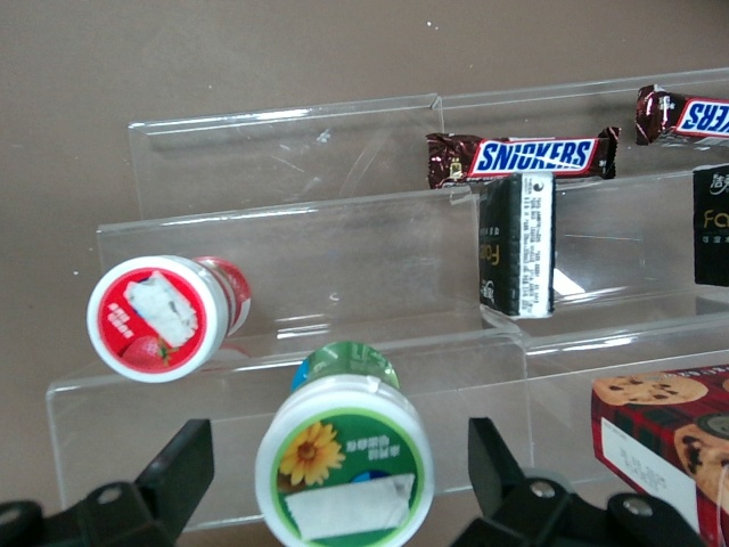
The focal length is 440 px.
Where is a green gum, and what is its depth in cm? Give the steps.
Position in the image: (343, 473)
Endpoints: (260, 444), (428, 444)
Span in pixels = 428 - 260 = 168 px
Actual span ~ 5.0 cm
Distance from the camera = focal length * actual span / span in pixels = 440 * 5.0 / 168 = 13.1 cm
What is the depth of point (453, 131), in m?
0.359
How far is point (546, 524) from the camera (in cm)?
8.5
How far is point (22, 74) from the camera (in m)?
0.335
